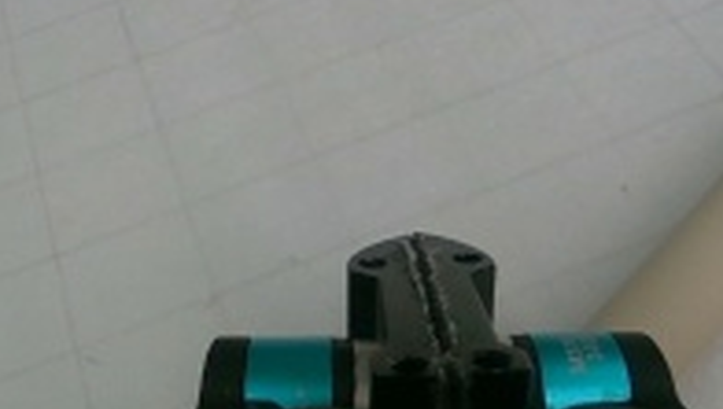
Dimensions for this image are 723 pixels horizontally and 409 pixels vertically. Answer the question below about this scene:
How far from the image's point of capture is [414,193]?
5.20 inches

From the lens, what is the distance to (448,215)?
129 millimetres

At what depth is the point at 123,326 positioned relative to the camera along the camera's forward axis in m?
0.12

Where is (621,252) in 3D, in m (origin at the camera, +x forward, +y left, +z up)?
(0.122, -0.039, -0.007)

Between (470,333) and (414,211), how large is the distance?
51mm

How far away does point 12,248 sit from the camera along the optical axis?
135mm

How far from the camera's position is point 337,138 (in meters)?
0.14

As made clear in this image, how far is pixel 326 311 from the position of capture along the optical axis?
0.12 metres

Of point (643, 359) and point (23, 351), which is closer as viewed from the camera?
point (643, 359)

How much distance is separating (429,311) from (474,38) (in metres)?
0.08

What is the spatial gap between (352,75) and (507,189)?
0.123 feet

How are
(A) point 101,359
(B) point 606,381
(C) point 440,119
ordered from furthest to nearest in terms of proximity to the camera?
(C) point 440,119 > (A) point 101,359 > (B) point 606,381

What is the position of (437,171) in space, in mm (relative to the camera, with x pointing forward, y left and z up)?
(134, -12, 5)

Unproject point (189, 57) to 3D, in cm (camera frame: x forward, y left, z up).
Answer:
(15.7, 3.3, 2.8)

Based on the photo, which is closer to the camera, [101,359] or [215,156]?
[101,359]

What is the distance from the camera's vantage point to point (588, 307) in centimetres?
10.6

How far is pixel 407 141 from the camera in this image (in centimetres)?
13.8

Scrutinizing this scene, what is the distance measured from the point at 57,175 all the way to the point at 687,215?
106 mm

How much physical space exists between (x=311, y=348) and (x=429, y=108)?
69 mm

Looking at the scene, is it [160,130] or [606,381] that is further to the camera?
[160,130]

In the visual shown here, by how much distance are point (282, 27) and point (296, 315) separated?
6.4 cm

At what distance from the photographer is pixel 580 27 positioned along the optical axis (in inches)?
5.89

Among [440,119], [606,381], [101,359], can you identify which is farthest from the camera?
[440,119]
